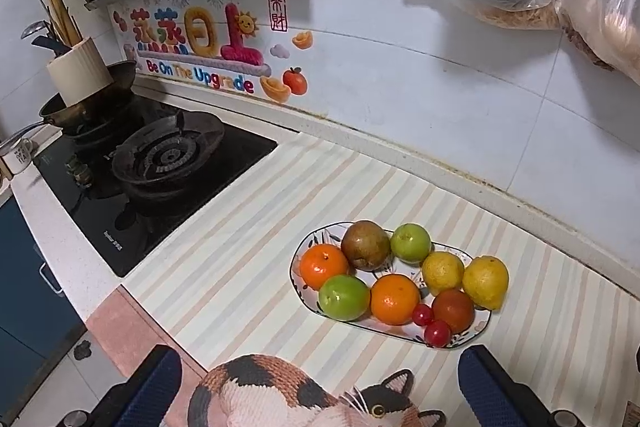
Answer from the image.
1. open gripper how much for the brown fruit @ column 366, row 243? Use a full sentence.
The span of the brown fruit @ column 366, row 243 from edge to edge is 6.5 cm.
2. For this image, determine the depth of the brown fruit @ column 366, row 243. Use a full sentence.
The estimated depth of the brown fruit @ column 366, row 243 from the camera is 42.7 cm.
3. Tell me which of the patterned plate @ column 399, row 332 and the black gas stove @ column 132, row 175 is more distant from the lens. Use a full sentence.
Between the black gas stove @ column 132, row 175 and the patterned plate @ column 399, row 332, the one that lies farther from the camera is the black gas stove.
